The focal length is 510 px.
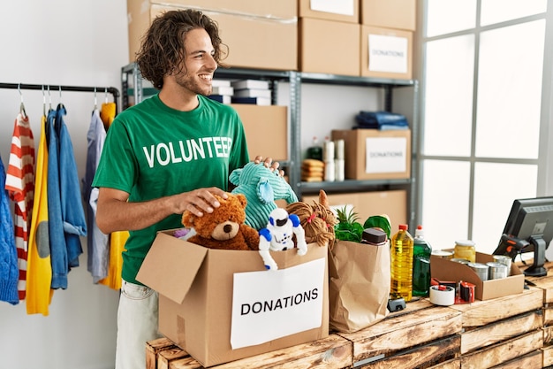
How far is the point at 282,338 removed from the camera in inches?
46.9

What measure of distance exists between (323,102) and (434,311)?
225 centimetres

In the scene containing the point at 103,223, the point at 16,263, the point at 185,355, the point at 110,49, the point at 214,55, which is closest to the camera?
the point at 185,355

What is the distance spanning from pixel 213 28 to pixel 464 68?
7.10ft

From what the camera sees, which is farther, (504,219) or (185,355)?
(504,219)

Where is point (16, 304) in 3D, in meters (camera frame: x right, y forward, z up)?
(-1.29, 2.51, -0.59)

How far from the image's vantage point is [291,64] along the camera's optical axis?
292 centimetres

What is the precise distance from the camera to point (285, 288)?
1149 millimetres

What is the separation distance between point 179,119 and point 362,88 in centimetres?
238

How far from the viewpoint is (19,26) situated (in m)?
2.57

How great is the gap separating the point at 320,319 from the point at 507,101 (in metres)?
2.32

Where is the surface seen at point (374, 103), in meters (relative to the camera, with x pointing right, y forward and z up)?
(0.73, 3.77, 0.60)

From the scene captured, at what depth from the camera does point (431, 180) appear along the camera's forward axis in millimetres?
3566

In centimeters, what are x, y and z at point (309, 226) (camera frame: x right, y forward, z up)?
(8, 121, -10)

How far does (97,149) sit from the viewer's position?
2.49 metres

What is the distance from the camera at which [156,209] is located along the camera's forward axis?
1.33m

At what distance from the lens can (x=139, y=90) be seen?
2.56 m

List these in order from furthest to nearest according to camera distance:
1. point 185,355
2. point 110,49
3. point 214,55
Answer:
point 110,49
point 214,55
point 185,355

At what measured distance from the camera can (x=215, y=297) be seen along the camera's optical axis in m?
1.08

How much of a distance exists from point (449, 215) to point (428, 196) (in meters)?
0.23

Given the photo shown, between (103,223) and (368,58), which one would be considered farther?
(368,58)

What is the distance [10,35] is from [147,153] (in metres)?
1.58

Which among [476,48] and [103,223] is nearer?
[103,223]
